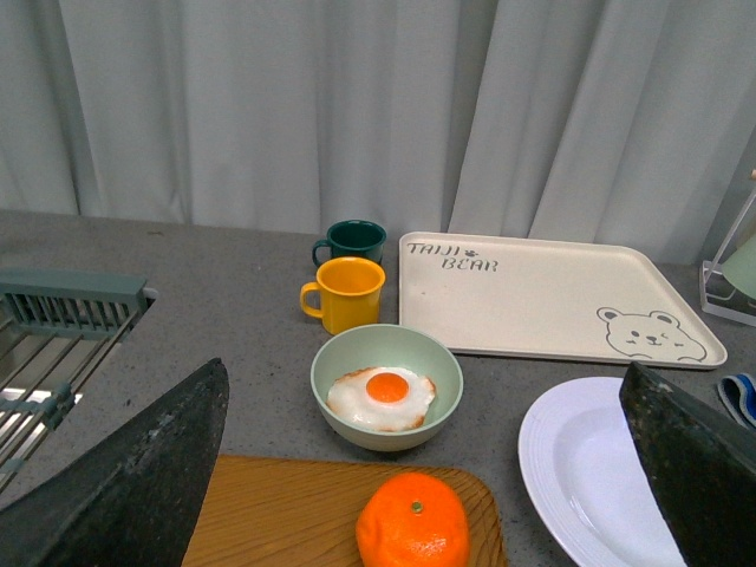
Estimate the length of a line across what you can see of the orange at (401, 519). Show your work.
Physical size ~ 7.1 cm
Endpoints: (358, 519), (467, 519)
Apparent size = 467 - 358 = 109 px
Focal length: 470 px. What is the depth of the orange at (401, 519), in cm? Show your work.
Distance = focal length * physical size / apparent size = 470 * 7.1 / 109 = 30.6 cm
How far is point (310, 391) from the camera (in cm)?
47.2
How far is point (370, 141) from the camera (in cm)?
67.4
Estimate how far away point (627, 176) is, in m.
0.675
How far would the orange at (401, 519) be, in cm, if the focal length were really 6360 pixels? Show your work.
Distance = focal length * physical size / apparent size = 6360 * 7.1 / 109 = 414.3 cm
